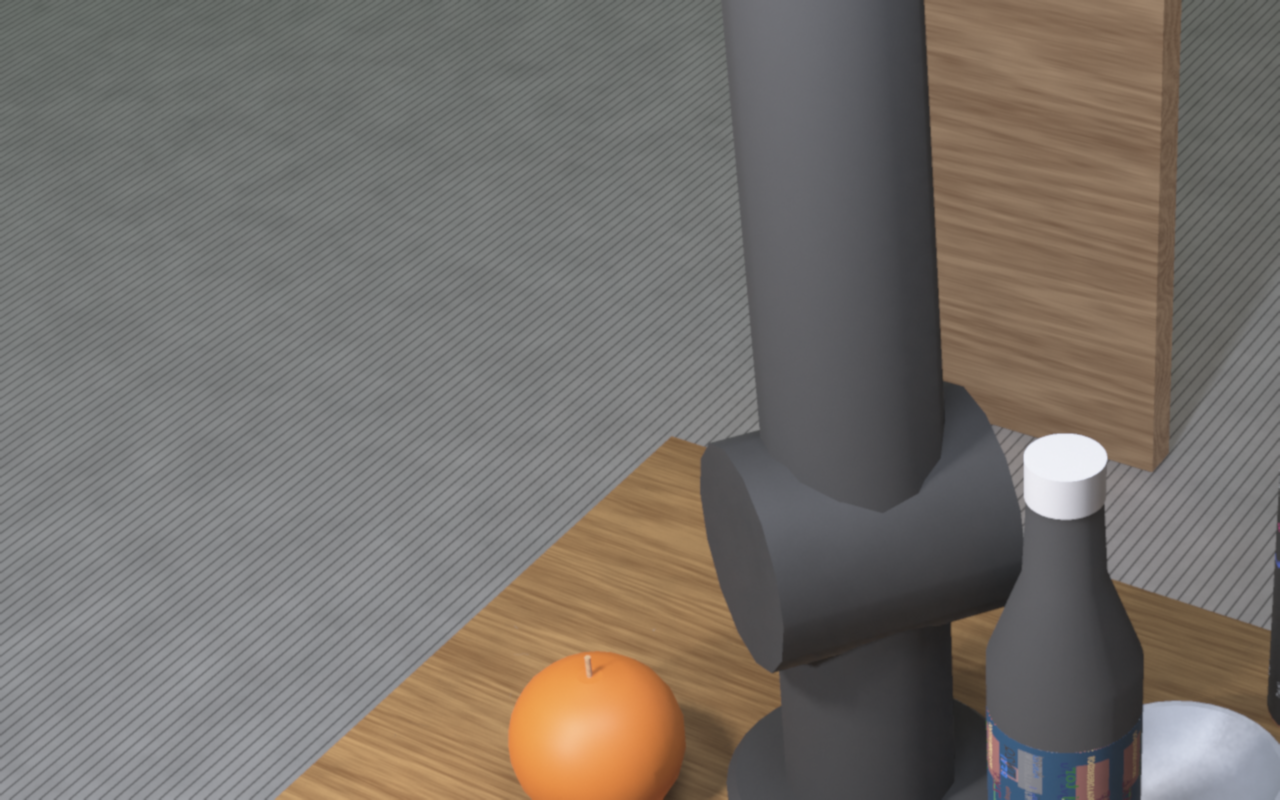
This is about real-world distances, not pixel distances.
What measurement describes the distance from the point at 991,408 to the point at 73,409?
0.885 metres

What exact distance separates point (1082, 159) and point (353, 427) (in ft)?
2.446

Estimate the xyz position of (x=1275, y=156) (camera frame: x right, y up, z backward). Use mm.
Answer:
(664, 254, -2966)

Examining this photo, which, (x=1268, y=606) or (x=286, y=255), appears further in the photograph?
(x=286, y=255)

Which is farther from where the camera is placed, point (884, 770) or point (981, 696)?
point (981, 696)

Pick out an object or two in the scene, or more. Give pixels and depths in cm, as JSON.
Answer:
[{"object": "bottle", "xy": [1064, 645], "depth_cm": 105.5}]

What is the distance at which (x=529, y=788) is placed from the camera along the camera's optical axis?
1207 mm

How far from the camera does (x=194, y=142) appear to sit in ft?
10.452

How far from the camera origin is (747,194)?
1030mm

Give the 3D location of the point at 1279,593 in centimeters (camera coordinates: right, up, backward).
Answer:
(27.2, -8.2, -120.6)

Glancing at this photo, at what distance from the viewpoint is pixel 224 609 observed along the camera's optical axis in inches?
97.28

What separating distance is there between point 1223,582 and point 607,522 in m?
1.105

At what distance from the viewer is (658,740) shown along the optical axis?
1197 millimetres

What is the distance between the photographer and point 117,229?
3037 millimetres

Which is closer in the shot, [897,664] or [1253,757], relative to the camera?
[897,664]

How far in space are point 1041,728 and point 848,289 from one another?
18.6 centimetres

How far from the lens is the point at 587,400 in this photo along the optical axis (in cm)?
269.4

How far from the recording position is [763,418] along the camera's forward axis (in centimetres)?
108.7
